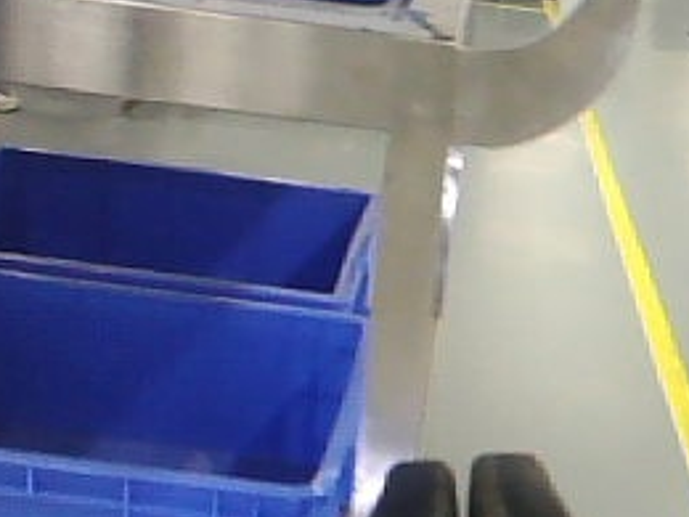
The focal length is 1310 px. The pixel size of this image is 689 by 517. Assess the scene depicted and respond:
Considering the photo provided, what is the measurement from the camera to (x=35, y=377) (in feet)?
4.112

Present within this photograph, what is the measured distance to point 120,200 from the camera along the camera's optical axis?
4.806 feet

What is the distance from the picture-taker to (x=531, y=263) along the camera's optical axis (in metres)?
2.857

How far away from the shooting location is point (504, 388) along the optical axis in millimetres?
2282

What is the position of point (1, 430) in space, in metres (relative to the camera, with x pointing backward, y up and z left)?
(-1.267, -0.160, 0.317)

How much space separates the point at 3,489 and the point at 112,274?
0.339 m

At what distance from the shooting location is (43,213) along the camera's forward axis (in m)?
1.476

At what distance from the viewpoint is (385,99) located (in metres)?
0.749

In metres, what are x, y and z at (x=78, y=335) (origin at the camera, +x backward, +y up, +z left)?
(-1.234, -0.070, 0.242)

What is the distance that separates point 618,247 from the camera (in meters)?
3.020

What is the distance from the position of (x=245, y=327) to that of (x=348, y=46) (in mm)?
507

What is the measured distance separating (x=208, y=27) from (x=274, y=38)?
0.038 m

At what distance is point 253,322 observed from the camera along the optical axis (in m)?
1.204

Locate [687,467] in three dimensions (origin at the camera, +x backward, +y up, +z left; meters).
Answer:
(-2.085, -0.339, -0.555)

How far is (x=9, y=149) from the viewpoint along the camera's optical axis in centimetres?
148.8
